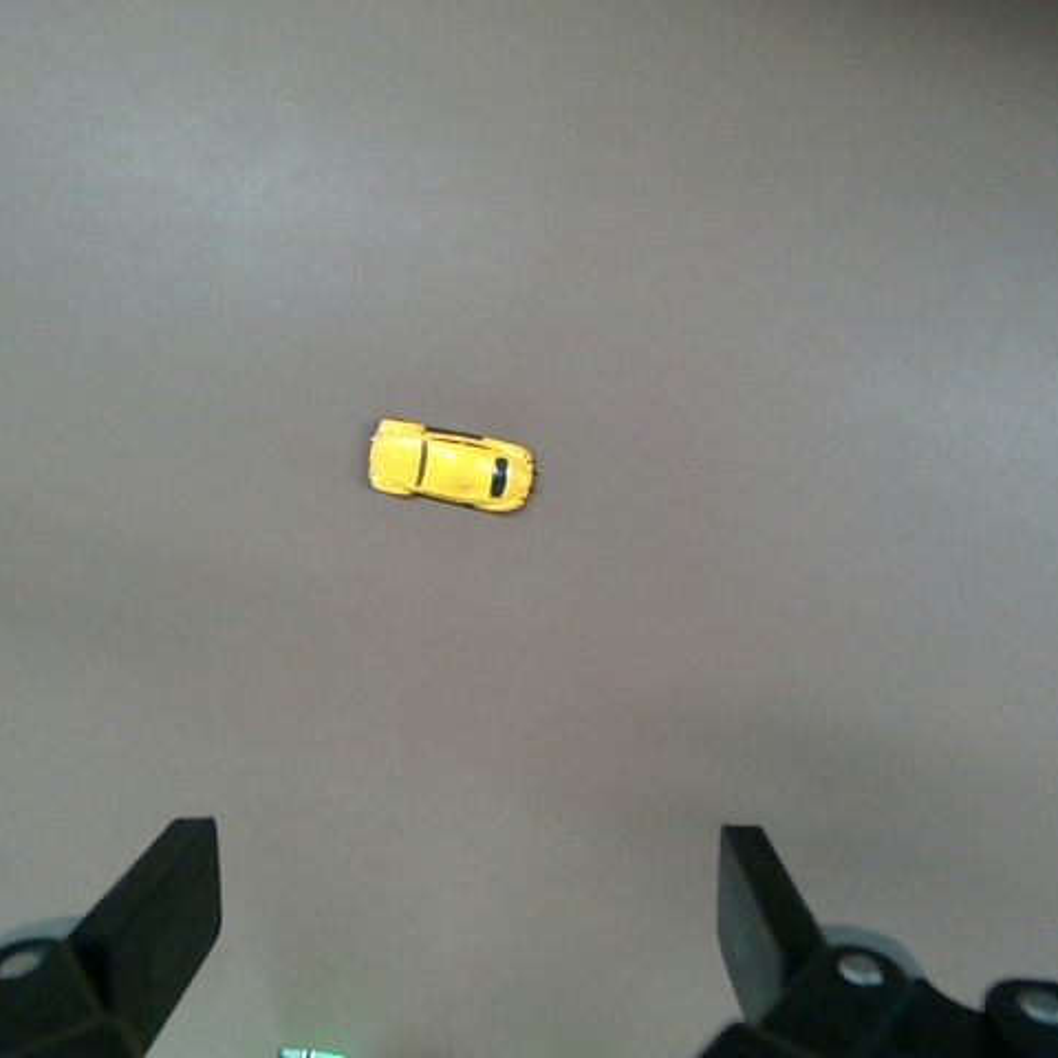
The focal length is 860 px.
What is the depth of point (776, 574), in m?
0.579
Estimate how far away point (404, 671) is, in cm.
59.5
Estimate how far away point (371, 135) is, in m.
0.547
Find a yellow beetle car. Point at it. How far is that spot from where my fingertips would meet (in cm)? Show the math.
Where the fingertips would meet: at (476, 843), depth ≈ 16.4 cm
Yellow beetle car: at (479, 472), depth ≈ 54.6 cm
Ahead = object depth − fingertip depth = 54.6 − 16.4 = 38.2 cm
Right of the fingertips ≈ -2.3 cm
Down from the fingertips ≈ -9.8 cm
Distance = √(ahead² + right² + down²) = √(38.2² + (-2.3)² + (-9.8)²) = 39.5 cm
